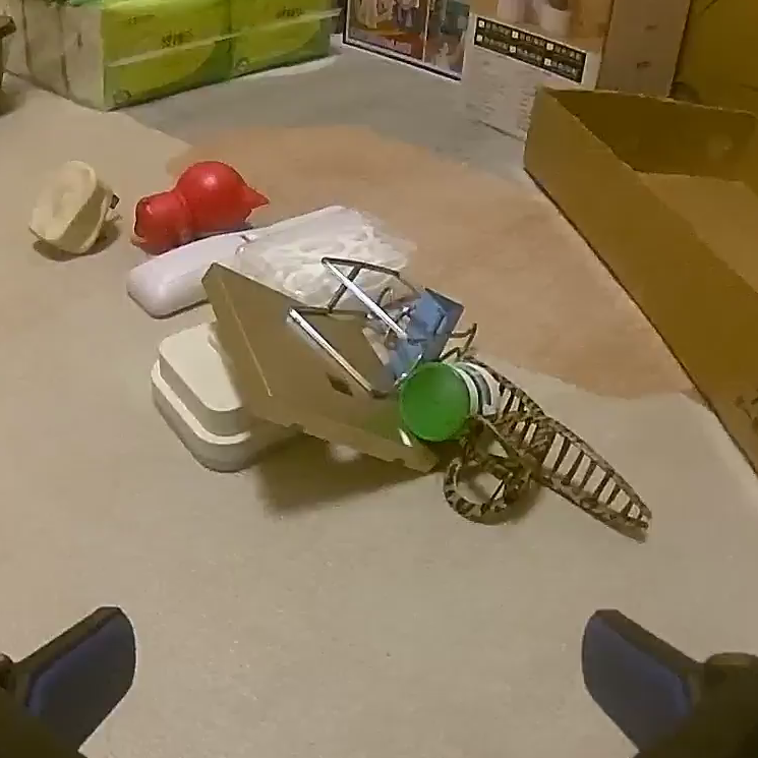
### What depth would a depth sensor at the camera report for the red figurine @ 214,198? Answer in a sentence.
It's about 39.2 centimeters away.

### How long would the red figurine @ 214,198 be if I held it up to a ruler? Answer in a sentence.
It's 6.5 centimeters long.

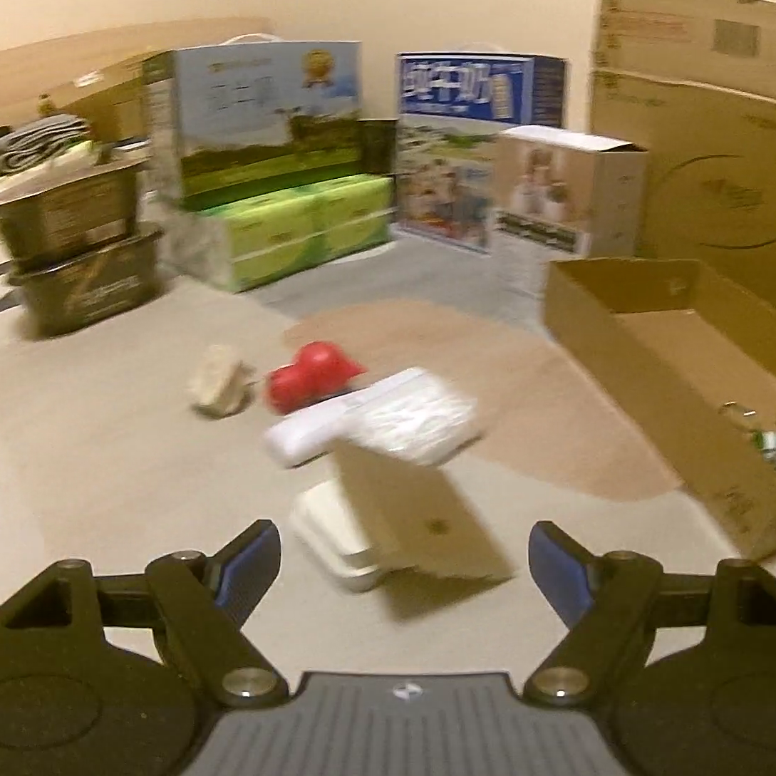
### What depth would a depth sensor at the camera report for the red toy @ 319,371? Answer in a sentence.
It's about 38.5 centimeters away.

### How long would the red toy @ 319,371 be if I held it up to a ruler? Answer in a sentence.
It's 6.7 centimeters long.

